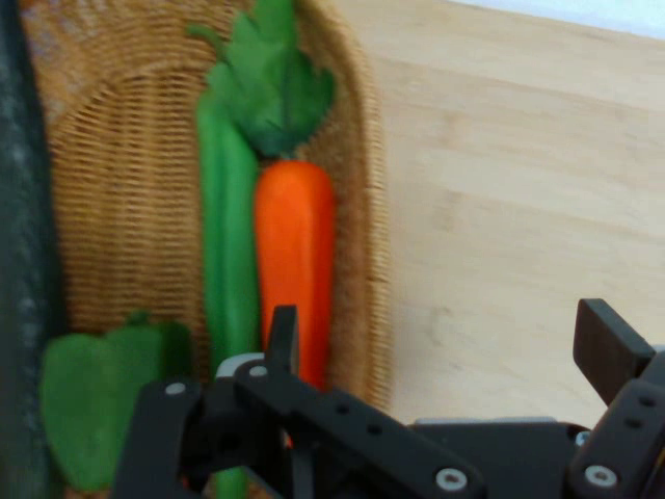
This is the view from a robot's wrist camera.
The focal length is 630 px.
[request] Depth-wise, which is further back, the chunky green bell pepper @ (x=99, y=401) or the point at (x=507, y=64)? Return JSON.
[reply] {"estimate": "point at (x=507, y=64)"}
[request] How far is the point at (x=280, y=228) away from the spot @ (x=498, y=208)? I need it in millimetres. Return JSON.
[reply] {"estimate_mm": 128}
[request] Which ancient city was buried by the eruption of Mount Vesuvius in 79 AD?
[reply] Pompeii
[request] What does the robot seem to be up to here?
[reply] It seems to be reaching toward a basket of vegetables, perhaps to pick one up or put one in.
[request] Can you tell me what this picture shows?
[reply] A black gripper hovers over a light wooden surface and a woven basket holding a carrot and several green vegetables.
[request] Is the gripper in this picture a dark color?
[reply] Yes, it's mostly black.
